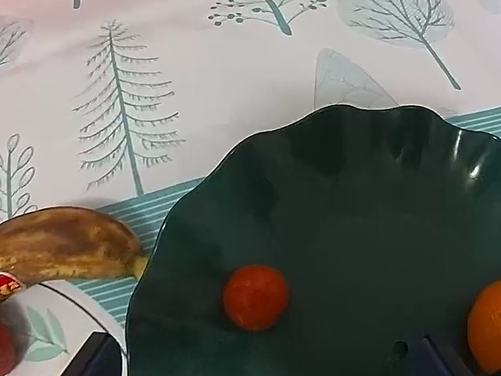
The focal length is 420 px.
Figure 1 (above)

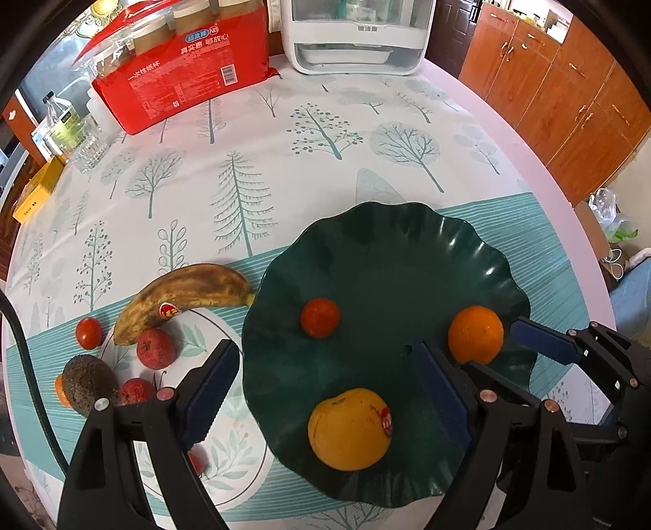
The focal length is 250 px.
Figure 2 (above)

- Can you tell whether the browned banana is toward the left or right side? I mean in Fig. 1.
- Left.
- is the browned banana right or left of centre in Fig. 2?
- Left.
